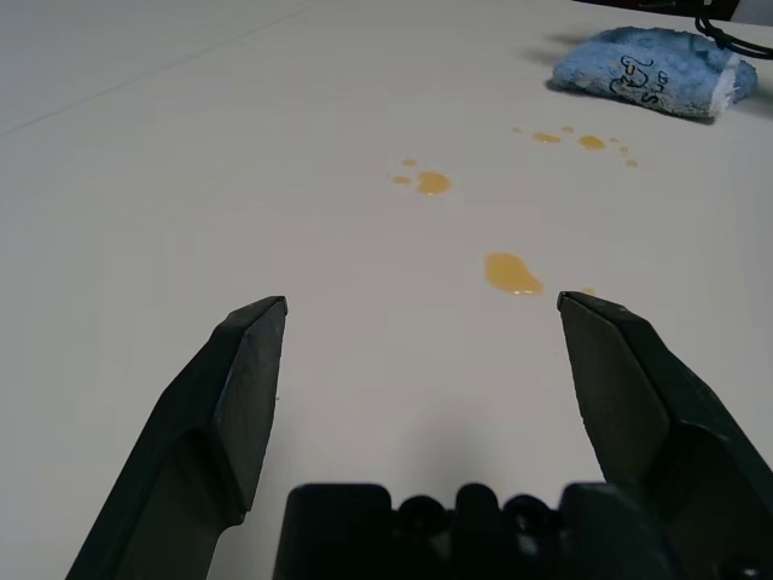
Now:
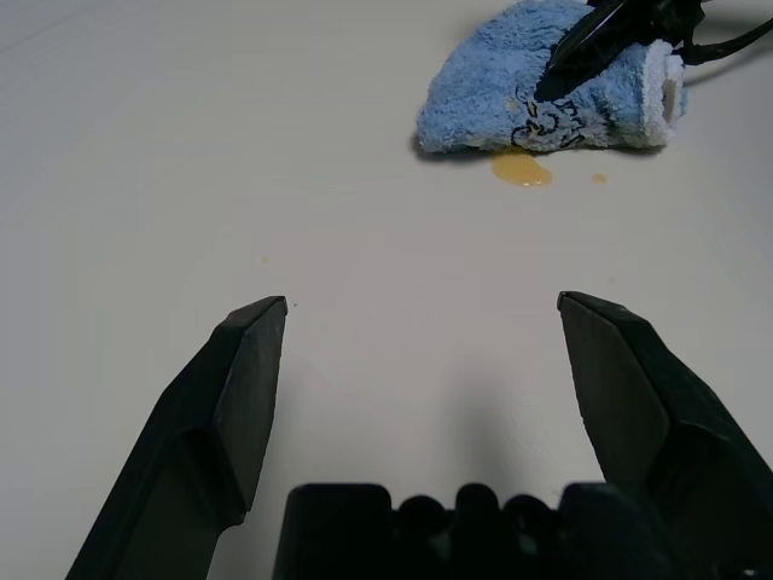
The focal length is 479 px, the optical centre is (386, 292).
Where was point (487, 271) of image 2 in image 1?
[516, 317]
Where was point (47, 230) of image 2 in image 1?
[109, 233]
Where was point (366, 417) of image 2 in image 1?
[395, 436]
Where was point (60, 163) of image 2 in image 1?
[127, 178]
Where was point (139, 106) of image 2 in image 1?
[203, 138]
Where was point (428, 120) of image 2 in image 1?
moved
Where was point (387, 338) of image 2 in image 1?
[419, 367]
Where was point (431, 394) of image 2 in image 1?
[459, 422]
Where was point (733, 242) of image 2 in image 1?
[747, 318]
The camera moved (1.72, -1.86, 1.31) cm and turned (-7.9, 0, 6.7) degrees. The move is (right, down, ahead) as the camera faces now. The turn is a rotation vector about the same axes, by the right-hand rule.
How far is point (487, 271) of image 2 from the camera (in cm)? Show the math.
Match in image 1: (516, 317)
Lens distortion: small
Corrected for the turn = (516, 317) rotated by (7.9, 0, -6.7) degrees = (515, 236)
Disparity in y = 236 - 271 = -35 px
Pixels from centre = 236 - 292 = -56 px
Depth = (focal length * move down - pixels from centre * move ahead) / disparity = (479 * (-1.86) - (-56) * 1.31) / (-35) = (-890.94 - (-73.36)) / (-35) = -817.58 / (-35) = 23.4 cm
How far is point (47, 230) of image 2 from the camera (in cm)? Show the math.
Match in image 1: (109, 233)
Lens distortion: small
Corrected for the turn = (109, 233) rotated by (7.9, 0, -6.7) degrees = (94, 198)
Disparity in x = 94 - 47 = 47 px
Pixels from centre = 94 - 386 = -292 px
Depth = (focal length * move right - pixels from centre * move ahead) / disparity = (479 * 1.72 - (-292) * 1.31) / 47 = (823.88 - (-382.52)) / 47 = 1206.4 / 47 = 25.7 cm
